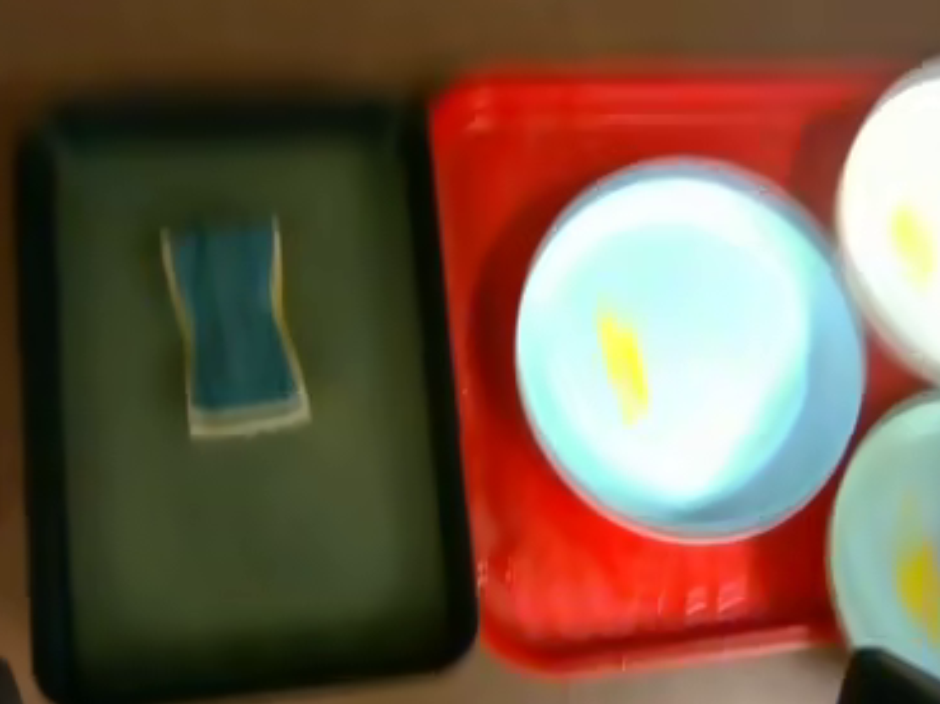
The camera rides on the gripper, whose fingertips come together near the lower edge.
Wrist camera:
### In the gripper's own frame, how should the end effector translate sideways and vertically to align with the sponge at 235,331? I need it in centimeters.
9.3 cm left, 6.4 cm down

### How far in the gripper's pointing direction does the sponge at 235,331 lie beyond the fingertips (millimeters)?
284 mm

